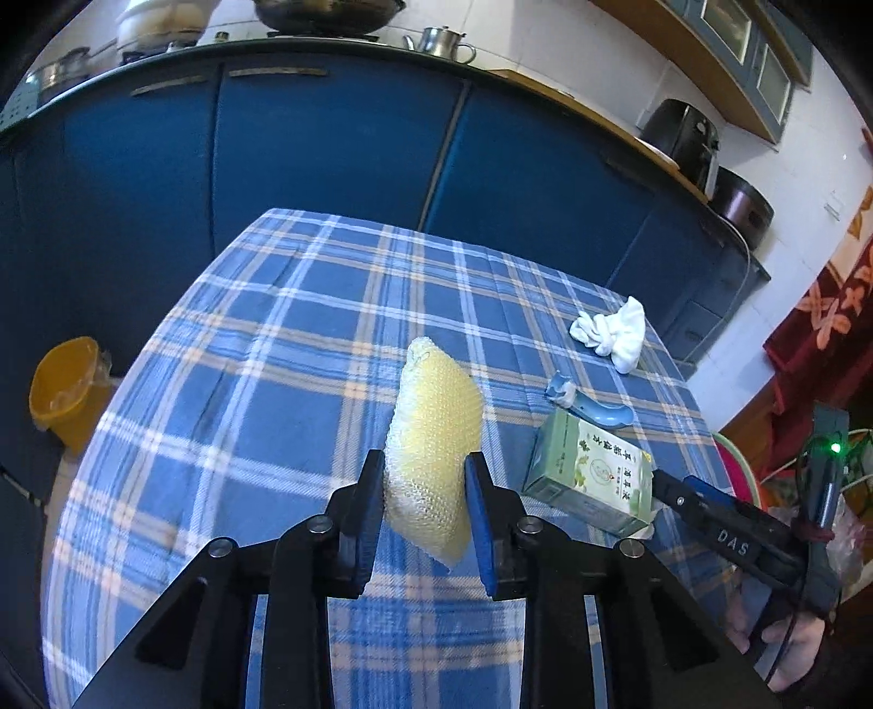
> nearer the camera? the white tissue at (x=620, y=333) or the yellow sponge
The yellow sponge
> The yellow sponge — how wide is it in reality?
2.9 centimeters
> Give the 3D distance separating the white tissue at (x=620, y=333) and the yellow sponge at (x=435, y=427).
25.7 centimeters
